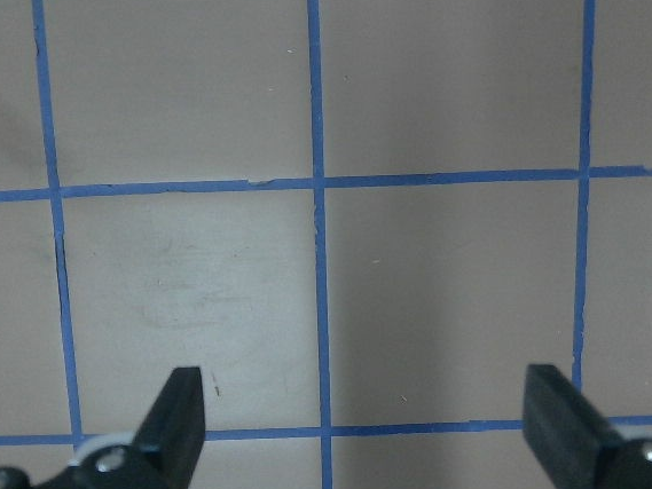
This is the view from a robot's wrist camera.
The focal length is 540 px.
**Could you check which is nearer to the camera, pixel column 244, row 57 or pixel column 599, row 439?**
Pixel column 599, row 439.

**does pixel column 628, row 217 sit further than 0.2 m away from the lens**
Yes.

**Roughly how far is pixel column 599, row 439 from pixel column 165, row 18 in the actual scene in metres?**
0.467 m.

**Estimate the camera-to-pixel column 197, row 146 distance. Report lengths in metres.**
0.477 m.

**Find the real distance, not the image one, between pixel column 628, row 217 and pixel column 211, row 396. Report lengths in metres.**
0.419 m.

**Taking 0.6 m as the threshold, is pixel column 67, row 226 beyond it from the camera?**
No.

